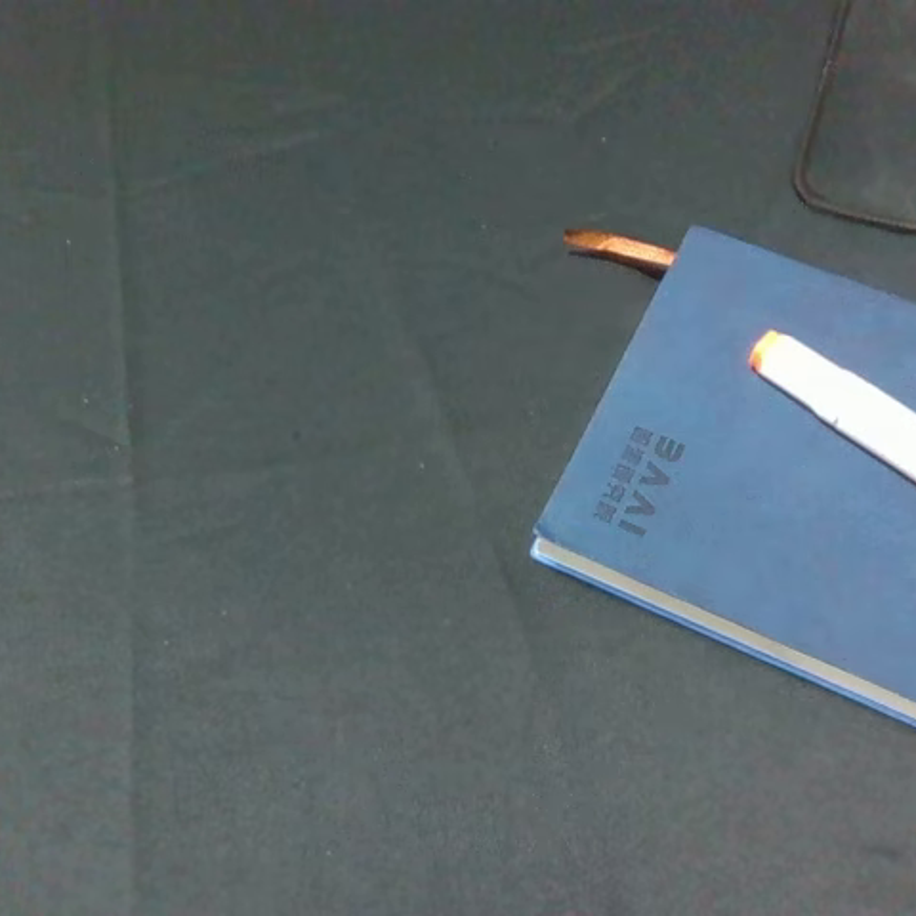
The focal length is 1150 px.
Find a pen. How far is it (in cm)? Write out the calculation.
Position in the image: (853, 405)
Opposite edges: (881, 458), (912, 411)
Size in the image = √((912 − 881)² + (458 − 411)²) = 56 px
Real size ≈ 1.9 cm
Distance = focal length × real size / size in the image = 1150 × 1.9 / 56 = 39.0 cm
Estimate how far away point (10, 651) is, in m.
0.374
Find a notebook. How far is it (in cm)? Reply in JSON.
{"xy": [708, 504], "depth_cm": 38.2}
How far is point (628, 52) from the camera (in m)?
0.524
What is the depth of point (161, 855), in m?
0.341
